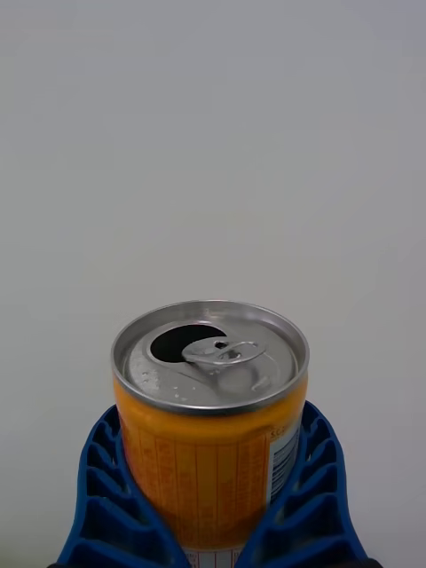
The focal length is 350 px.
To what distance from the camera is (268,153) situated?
0.244 m

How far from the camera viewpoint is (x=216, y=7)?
0.779 ft

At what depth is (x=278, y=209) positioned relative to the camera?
24.7cm

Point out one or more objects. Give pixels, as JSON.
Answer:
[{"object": "can", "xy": [212, 416]}]

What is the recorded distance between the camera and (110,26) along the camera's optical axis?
0.242m

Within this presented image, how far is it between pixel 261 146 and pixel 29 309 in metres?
0.210

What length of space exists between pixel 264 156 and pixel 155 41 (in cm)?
11.1

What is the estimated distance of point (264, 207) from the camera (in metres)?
0.248

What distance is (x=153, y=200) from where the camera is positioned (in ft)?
0.825

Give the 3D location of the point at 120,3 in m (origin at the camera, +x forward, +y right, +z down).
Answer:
(0.241, -0.064, -0.196)

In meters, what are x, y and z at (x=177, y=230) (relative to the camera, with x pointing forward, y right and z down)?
(0.252, -0.024, -0.039)

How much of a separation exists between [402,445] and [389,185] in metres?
0.185

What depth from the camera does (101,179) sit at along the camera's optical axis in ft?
0.827

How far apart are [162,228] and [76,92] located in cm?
11.5

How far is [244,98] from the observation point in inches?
9.51
